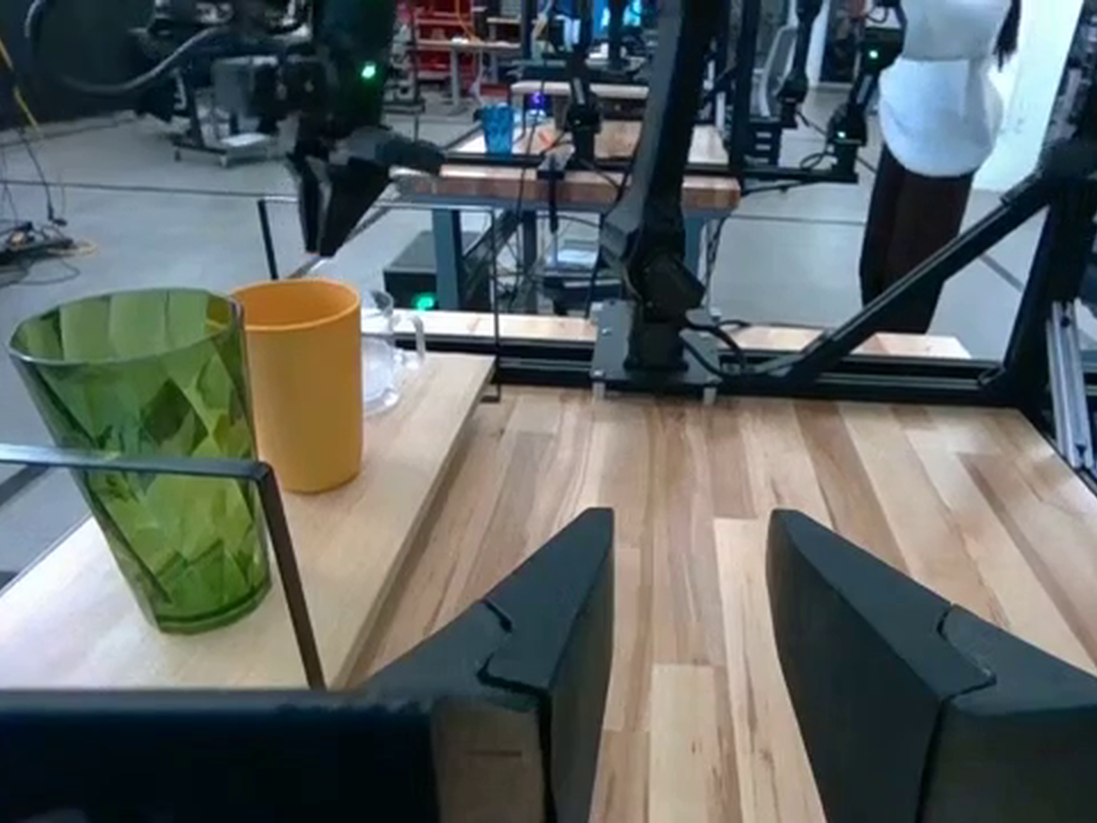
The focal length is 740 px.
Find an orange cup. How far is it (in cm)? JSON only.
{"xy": [289, 362], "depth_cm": 42.3}
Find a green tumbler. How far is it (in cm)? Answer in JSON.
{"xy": [151, 366], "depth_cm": 30.2}
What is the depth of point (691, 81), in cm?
61.2
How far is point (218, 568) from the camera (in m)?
0.368
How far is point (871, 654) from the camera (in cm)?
7.1
